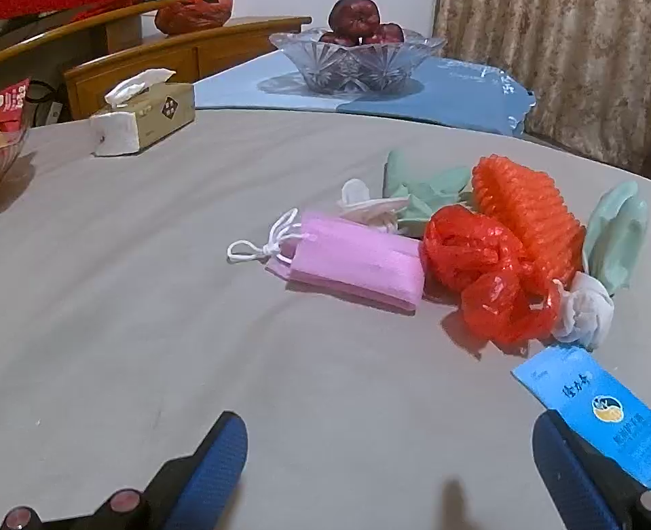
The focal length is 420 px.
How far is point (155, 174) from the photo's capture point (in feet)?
1.259

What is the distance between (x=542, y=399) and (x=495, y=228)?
0.088 meters

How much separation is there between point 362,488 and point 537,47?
7.543 ft

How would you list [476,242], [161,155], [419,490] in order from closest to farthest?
[419,490] < [476,242] < [161,155]

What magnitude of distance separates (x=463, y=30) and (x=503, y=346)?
2435 mm

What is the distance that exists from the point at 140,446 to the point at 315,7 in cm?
199.3

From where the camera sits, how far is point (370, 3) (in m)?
0.533

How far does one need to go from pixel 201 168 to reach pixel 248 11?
4.931 ft

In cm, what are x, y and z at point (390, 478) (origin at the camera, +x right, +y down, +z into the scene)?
(2.3, 8.2, 14.6)

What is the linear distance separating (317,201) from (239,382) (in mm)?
171

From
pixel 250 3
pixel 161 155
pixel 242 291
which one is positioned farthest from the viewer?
pixel 250 3

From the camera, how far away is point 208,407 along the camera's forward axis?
0.176 meters

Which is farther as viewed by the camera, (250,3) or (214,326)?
(250,3)

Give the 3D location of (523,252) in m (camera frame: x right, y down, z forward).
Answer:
(0.102, -0.008, 0.200)

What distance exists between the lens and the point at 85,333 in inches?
8.50

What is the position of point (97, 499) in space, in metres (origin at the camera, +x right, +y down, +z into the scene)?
(-0.102, 0.093, 0.138)

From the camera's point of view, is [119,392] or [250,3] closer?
[119,392]

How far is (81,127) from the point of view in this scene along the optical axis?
0.592 metres

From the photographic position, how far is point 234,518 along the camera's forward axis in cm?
13.4

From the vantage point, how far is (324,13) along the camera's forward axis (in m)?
1.740

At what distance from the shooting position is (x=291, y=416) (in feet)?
0.561

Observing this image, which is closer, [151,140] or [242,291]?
[242,291]

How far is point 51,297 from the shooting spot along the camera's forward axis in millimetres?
243
